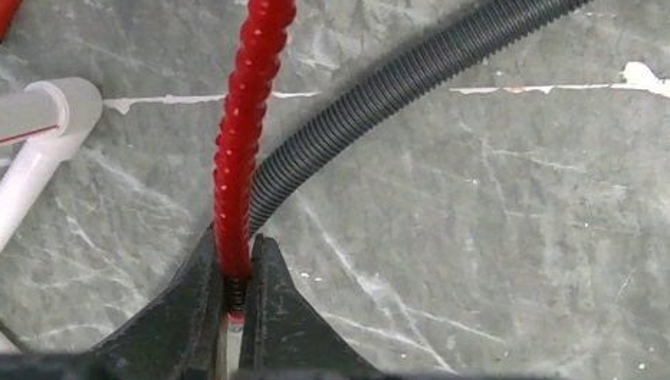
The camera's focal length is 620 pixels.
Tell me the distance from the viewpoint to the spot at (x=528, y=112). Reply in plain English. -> Around 0.333 m.
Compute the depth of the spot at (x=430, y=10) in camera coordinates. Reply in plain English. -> I'd estimate 0.330 m.
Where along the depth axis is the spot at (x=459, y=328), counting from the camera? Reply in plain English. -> It's about 0.367 m away.
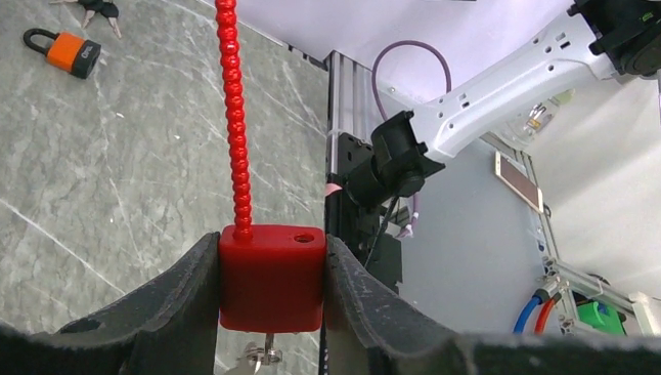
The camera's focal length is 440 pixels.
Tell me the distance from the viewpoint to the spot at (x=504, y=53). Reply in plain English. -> Around 0.811 m.
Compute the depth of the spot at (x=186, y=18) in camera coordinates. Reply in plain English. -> I'd estimate 0.615 m.
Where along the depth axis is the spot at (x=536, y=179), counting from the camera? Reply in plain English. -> It's about 1.053 m away.
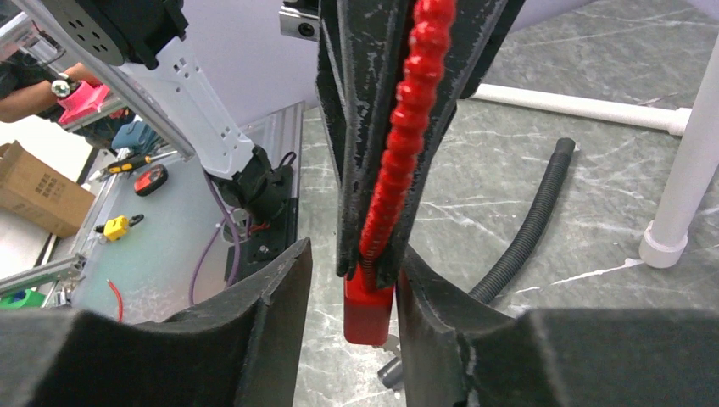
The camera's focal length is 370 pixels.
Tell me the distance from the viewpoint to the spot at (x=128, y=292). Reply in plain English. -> Around 0.668 m.
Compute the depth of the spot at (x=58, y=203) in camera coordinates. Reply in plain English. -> I'd estimate 2.355 m.
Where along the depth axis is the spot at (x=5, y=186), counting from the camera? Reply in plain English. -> It's about 2.088 m away.
